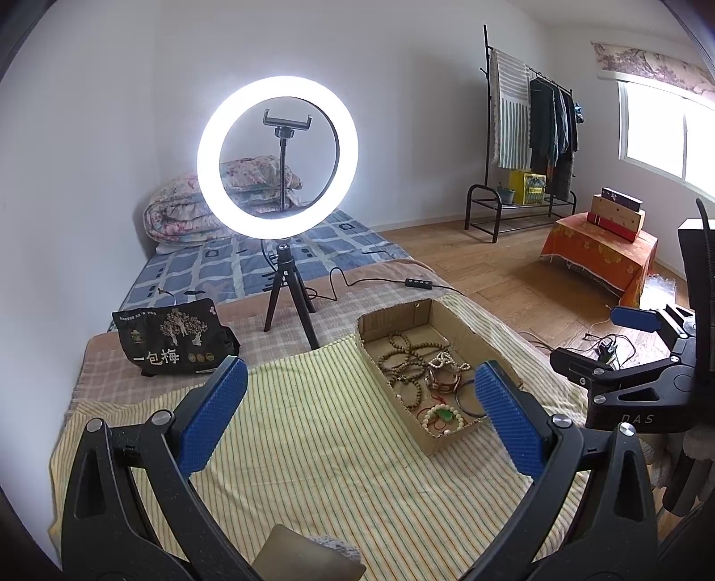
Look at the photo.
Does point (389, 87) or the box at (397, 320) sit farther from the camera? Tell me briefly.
That's point (389, 87).
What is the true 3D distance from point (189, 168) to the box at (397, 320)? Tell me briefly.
That's roughly 146.3 centimetres.
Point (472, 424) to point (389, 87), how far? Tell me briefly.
Just about 193.4 centimetres.
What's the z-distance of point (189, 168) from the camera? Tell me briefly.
Approximately 125.4 centimetres.
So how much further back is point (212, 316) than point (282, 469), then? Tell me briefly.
Point (212, 316) is 11.5 centimetres farther back.
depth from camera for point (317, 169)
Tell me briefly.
About 164.9 centimetres.
